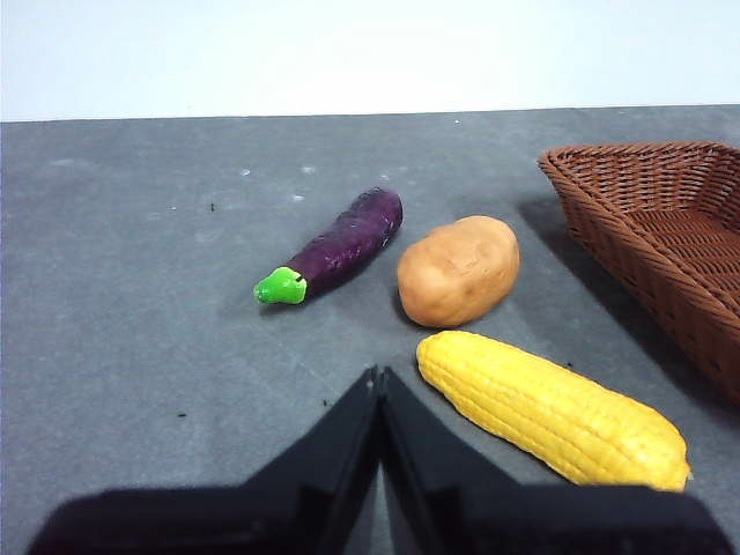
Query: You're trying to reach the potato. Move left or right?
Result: Right.
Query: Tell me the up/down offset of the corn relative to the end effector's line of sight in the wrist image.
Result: Down 64mm.
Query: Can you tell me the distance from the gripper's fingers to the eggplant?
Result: 236mm.
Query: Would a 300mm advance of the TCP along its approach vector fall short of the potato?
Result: No.
